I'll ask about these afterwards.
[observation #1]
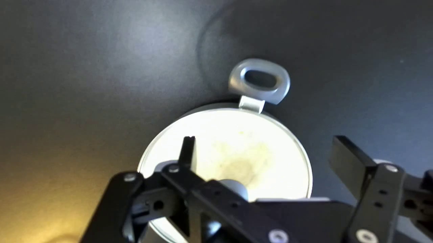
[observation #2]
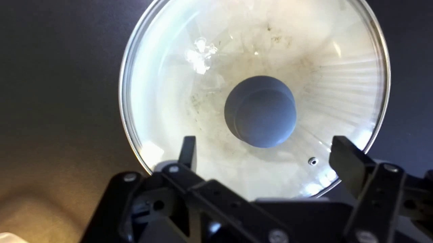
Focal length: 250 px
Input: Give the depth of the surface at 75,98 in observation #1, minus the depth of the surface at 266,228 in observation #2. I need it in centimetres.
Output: 33.0 centimetres
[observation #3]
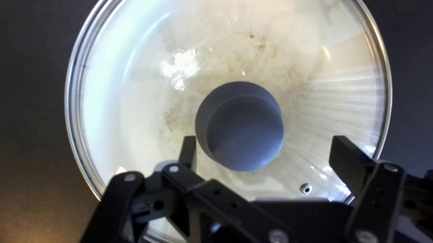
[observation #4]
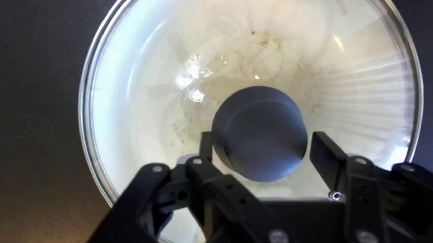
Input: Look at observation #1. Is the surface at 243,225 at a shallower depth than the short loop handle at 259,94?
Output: yes
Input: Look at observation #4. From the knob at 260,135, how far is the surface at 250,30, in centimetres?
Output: about 12.9 centimetres
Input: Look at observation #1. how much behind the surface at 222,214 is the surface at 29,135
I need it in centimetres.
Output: about 34.1 centimetres
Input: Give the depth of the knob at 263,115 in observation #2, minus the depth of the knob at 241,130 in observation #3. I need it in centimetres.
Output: 3.9 centimetres
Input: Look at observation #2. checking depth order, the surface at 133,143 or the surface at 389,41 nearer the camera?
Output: the surface at 133,143
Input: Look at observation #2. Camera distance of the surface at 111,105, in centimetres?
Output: about 32.5 centimetres
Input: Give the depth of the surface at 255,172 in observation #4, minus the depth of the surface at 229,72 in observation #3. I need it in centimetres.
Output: -10.2 centimetres
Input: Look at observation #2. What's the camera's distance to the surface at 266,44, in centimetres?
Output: about 29.8 centimetres
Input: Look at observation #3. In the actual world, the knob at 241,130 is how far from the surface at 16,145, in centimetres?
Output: about 26.9 centimetres
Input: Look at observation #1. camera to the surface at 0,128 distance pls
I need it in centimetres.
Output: about 41.8 centimetres
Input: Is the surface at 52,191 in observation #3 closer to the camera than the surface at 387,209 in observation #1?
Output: no
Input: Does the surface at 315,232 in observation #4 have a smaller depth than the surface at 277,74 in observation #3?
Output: yes
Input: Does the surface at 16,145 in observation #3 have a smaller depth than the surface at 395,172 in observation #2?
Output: no
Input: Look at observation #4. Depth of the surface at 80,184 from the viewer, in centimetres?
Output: about 27.9 centimetres
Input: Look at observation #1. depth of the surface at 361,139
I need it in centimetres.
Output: about 43.2 centimetres
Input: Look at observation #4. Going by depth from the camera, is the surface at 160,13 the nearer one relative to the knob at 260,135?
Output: no
